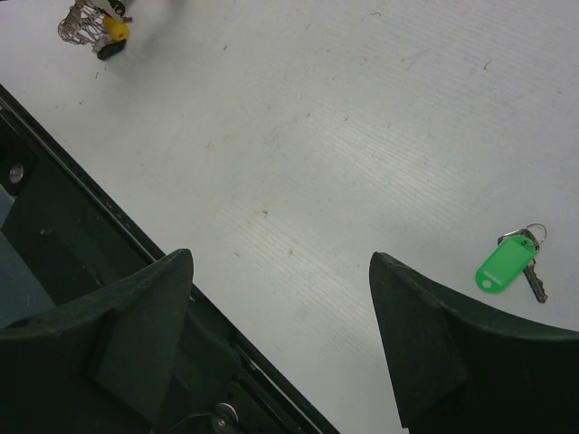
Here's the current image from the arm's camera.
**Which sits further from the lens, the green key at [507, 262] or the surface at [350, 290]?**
The surface at [350, 290] is the farther one.

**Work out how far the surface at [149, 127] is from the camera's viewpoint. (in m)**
It's 0.419 metres away.

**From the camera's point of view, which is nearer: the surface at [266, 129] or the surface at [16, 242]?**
the surface at [266, 129]

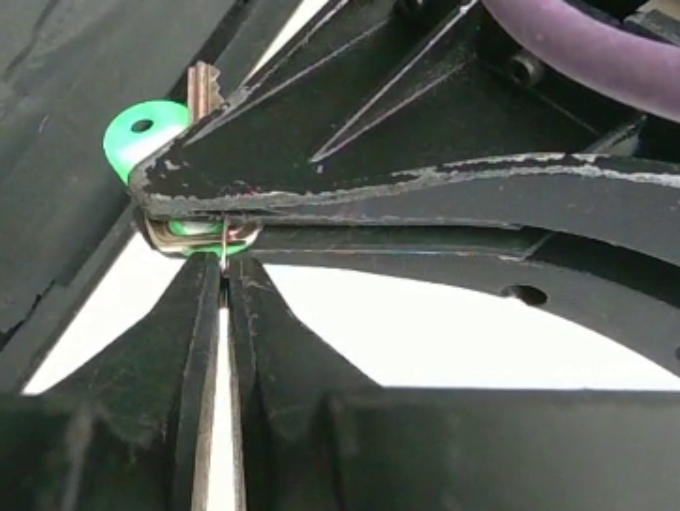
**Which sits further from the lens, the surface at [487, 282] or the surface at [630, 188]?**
The surface at [487, 282] is the farther one.

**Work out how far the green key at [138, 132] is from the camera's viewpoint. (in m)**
It's 0.162 metres away.

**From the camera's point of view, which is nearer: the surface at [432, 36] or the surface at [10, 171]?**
the surface at [432, 36]

